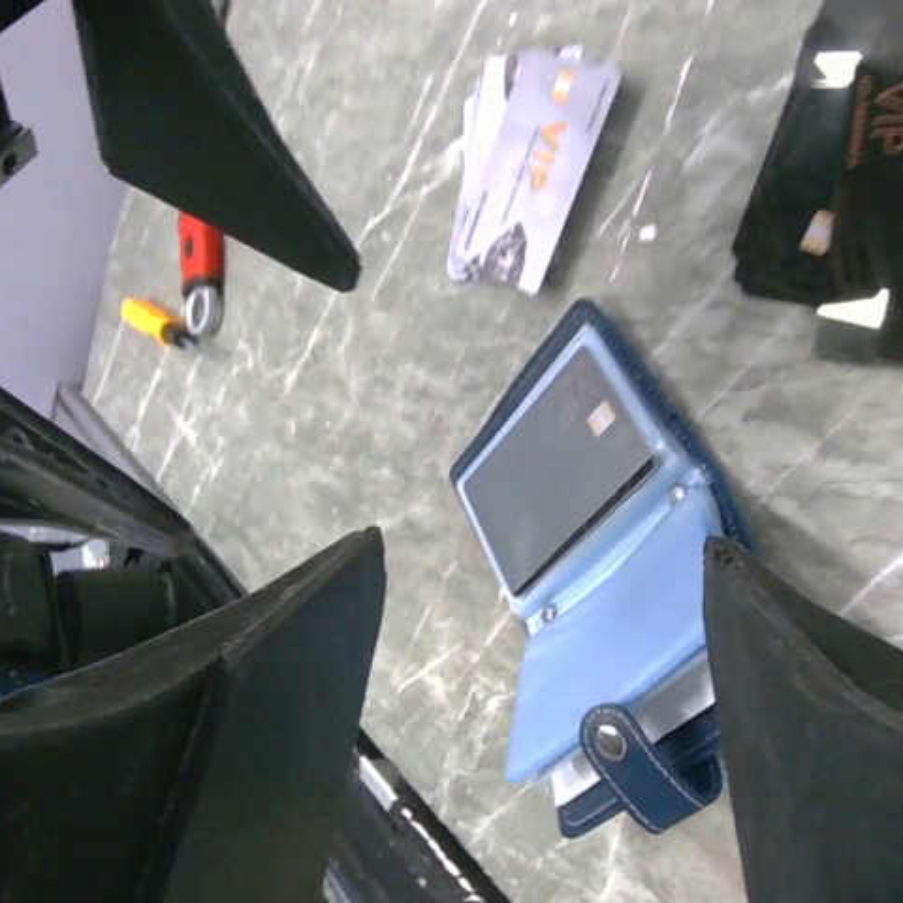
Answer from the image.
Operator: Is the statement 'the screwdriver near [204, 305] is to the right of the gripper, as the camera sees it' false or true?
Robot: false
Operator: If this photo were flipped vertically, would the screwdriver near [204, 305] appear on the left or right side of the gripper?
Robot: left
